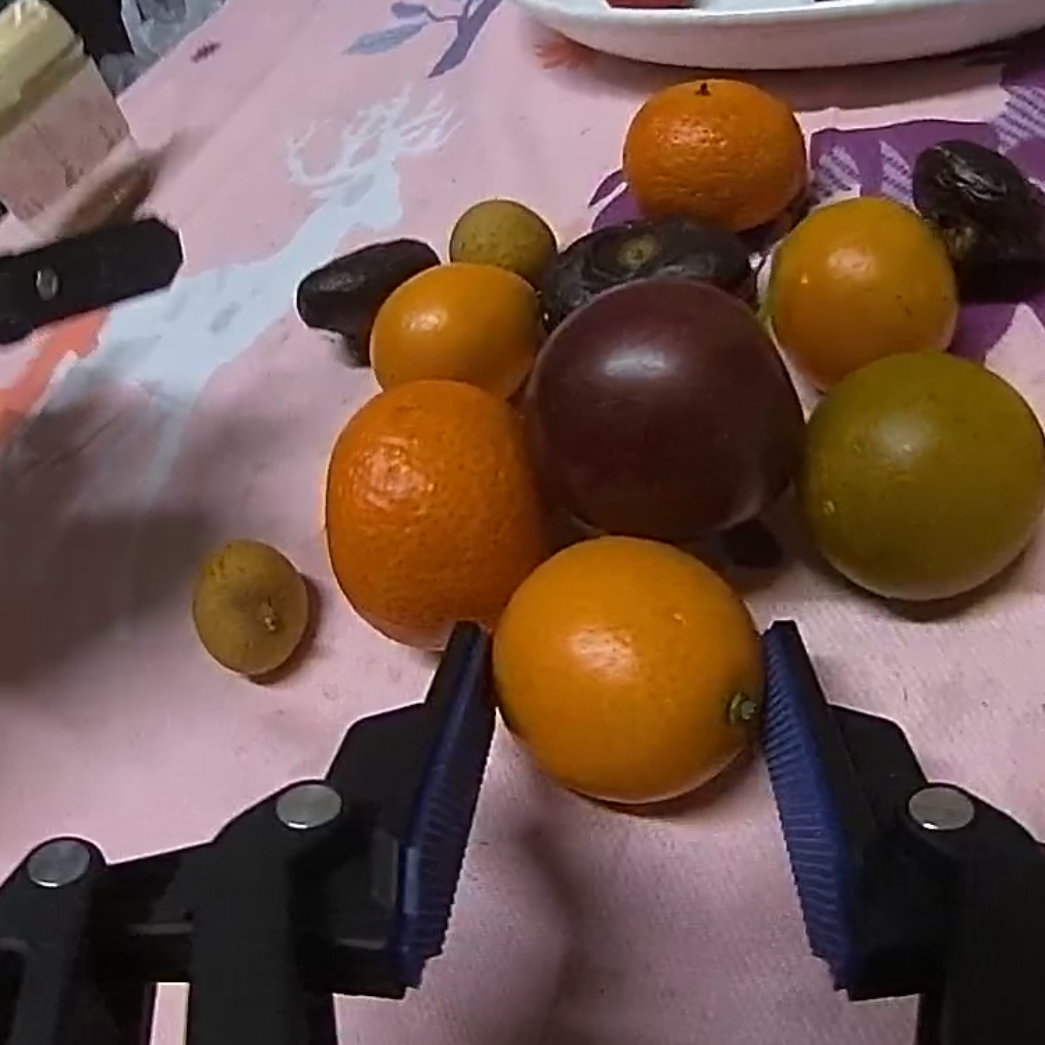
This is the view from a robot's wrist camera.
1. From the viewpoint of someone standing in front of the camera but facing toward the lens, on which side, right or left, does the tangerine at pixel (x=432, y=489) sit relative to the dark brown fruit at pixel (x=665, y=407)?
Right
2. Which side edge of the image, right or left, would the dark wrinkled fruit at pixel (x=982, y=206) reach if pushed sideways along the longest route out?
Left
3. Which direction, right or left in the image, do you nudge the tangerine at pixel (x=432, y=489) to move it farther from the dark wrinkled fruit at pixel (x=982, y=206)?
Left
